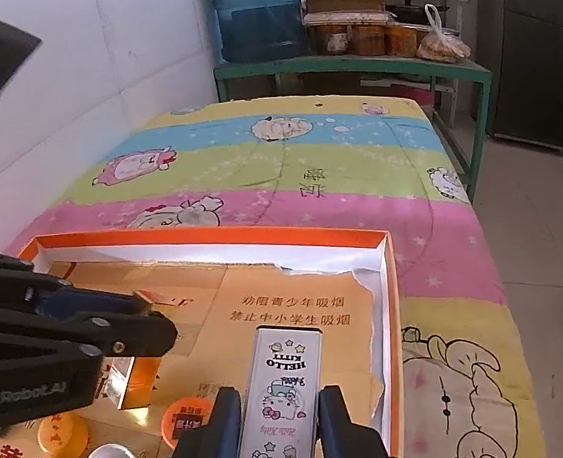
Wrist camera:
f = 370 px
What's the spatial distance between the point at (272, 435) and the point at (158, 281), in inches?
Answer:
7.1 in
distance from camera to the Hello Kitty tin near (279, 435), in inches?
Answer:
4.0 in
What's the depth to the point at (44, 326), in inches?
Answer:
3.9 in
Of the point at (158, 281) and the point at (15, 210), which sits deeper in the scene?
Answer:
the point at (15, 210)
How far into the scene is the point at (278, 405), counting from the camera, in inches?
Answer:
4.3 in
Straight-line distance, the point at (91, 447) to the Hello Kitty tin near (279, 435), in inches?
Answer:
4.8 in
